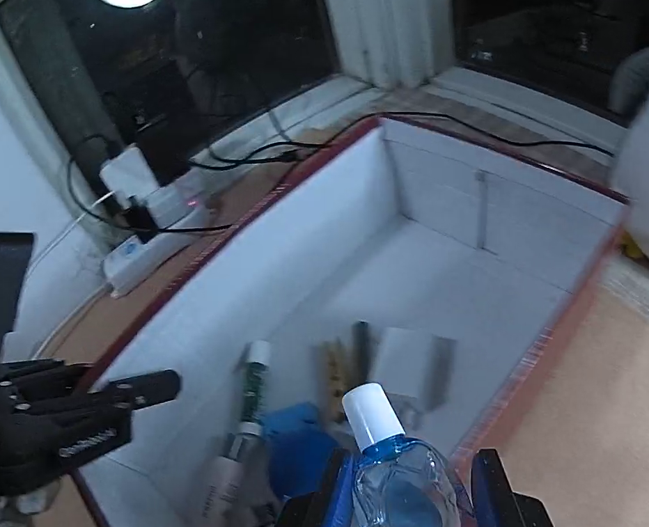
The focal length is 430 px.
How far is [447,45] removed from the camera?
0.512 meters

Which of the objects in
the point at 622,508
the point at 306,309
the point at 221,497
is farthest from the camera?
the point at 306,309

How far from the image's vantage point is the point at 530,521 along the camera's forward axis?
68mm

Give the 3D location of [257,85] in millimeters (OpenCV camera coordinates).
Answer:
(-93, -230, 519)

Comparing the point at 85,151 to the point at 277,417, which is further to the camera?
the point at 85,151

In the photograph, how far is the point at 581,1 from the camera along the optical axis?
15.39 inches

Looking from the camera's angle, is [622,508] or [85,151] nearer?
[622,508]

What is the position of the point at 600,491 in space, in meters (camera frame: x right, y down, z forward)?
(0.155, 0.127, 0.182)

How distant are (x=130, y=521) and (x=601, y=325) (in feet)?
1.064

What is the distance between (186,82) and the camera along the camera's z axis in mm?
458

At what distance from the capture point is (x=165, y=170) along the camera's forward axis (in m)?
0.418

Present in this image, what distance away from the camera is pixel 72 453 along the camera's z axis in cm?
15.2

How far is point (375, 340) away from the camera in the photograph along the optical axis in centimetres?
29.6

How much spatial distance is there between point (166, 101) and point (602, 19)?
499 millimetres

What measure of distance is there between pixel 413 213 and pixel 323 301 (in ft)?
0.356

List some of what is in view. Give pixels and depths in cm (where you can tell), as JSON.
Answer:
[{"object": "small clear blue bottle", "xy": [404, 505]}, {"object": "box", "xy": [557, 319], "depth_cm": 16.0}]

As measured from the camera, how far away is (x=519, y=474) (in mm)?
206

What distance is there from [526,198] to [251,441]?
24.1 cm
